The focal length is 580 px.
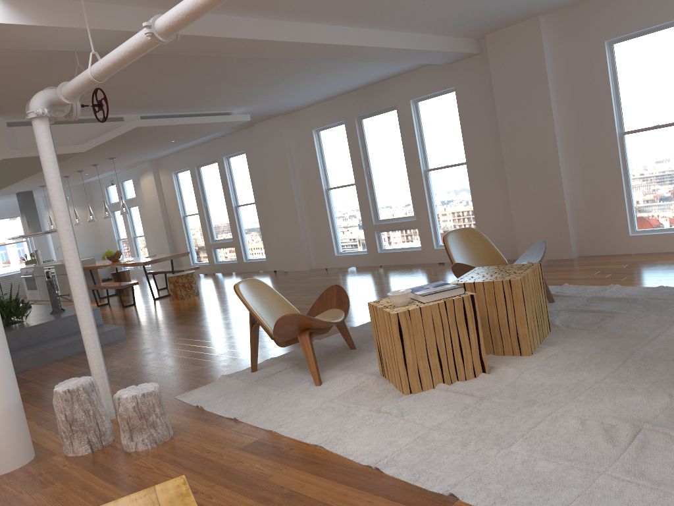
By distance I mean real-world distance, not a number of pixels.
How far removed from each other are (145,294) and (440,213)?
599 centimetres

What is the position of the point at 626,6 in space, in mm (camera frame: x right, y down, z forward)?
(3008, -2551, 6056)

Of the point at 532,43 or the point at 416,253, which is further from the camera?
the point at 416,253

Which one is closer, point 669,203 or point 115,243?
point 669,203

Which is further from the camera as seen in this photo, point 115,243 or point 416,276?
point 115,243

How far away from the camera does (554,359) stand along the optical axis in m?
3.65

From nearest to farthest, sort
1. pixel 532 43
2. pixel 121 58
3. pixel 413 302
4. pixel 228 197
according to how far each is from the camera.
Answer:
pixel 121 58
pixel 413 302
pixel 532 43
pixel 228 197

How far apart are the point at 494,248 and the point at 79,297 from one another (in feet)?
11.4

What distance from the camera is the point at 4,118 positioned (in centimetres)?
640

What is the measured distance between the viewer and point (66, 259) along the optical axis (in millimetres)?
3946

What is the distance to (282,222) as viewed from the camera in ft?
34.5

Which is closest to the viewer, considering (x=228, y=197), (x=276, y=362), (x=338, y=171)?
(x=276, y=362)

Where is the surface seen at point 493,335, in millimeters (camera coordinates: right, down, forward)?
(1052, 549, 3910)

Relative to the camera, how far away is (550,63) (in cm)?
672

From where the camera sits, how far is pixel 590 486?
2.23 m

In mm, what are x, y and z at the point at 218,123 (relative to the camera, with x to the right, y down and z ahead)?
(-1693, -1854, 8365)

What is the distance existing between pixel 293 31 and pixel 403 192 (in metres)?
3.97

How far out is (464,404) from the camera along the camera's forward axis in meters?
3.18

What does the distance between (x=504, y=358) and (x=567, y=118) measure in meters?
3.95

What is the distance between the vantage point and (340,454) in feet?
9.49

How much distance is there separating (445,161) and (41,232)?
954cm

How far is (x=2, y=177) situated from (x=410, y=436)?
7221mm

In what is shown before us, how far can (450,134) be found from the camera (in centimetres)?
797
